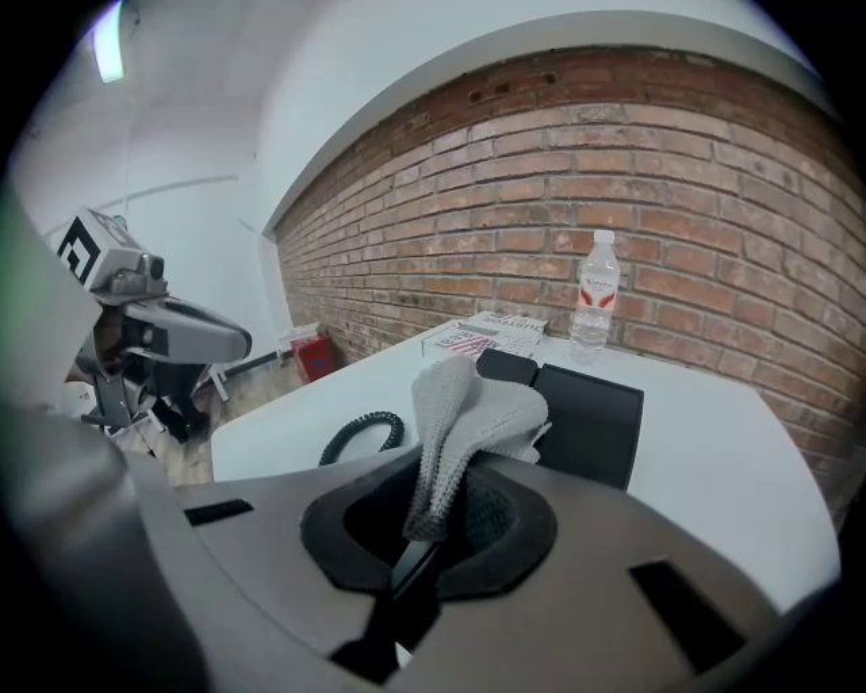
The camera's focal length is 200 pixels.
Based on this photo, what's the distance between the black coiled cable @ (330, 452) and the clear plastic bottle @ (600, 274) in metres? Around 0.422 meters.
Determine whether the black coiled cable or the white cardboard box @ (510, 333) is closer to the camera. The black coiled cable, I think.
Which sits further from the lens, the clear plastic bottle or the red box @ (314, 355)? It's the red box.
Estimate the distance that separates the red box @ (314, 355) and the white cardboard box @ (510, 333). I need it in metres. They're about 1.161 meters apart.
